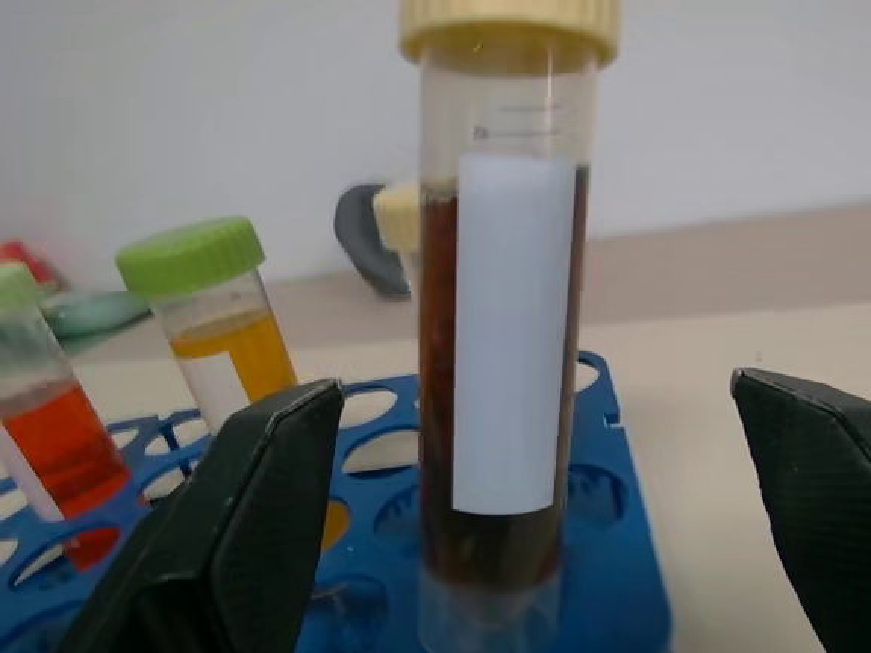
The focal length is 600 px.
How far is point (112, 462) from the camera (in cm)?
19.2
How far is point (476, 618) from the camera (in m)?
0.104
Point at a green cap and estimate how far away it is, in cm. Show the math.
Position in the image: (199, 256)
Edges: (124, 279), (256, 237)
Apparent span = √((256 − 124)² + (279 − 237)²) = 139 px
Real span ≈ 3.4 cm
Distance from the camera = focal length × real span ÷ apparent span = 600 × 3.4 ÷ 139 = 14.7 cm
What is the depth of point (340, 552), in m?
0.142
